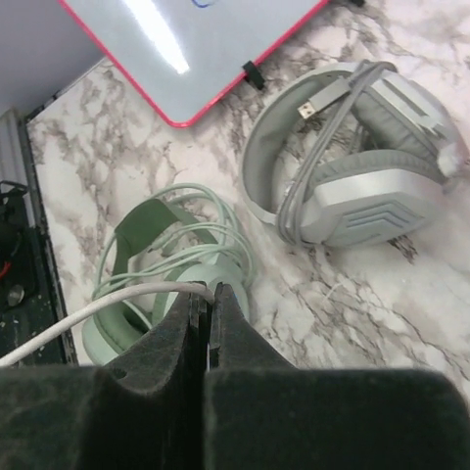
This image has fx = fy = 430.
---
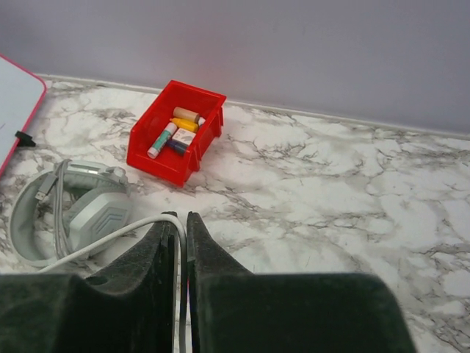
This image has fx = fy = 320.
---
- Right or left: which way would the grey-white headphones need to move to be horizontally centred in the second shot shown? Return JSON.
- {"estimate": "right"}
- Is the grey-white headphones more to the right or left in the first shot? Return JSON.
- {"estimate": "right"}
